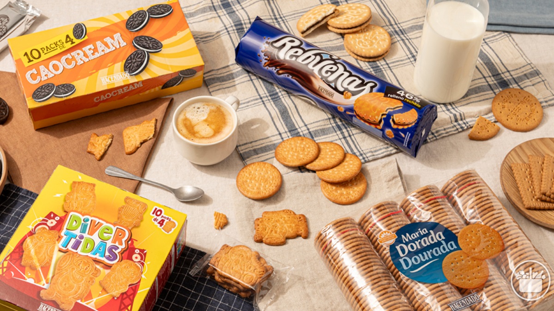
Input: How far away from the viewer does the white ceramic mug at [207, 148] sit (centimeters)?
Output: 92.2 cm.
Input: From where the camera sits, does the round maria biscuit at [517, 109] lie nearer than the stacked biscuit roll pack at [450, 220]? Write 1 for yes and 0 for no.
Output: 0
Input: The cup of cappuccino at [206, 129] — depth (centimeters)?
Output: Close to 93.7 cm.
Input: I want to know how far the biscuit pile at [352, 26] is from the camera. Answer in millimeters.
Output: About 1076 mm.
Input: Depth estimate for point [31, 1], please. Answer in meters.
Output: Roughly 1.101 m.
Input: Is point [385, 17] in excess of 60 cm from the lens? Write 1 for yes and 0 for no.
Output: 1
